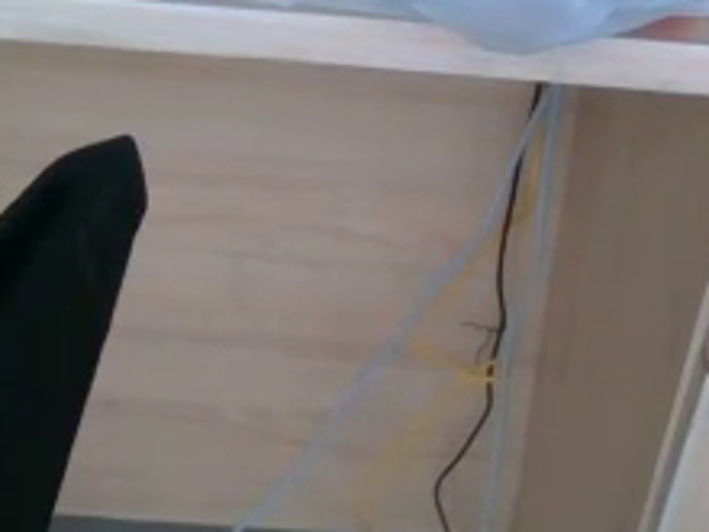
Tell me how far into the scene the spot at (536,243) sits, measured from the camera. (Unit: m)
0.942
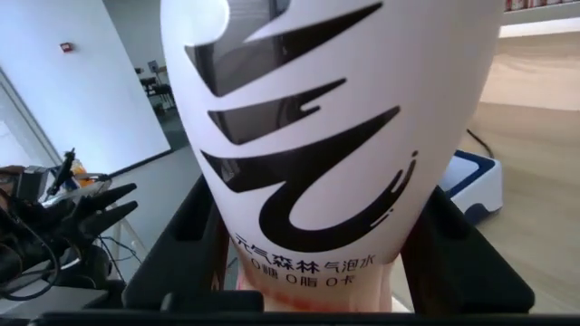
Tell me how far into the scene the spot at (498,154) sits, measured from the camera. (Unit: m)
0.439
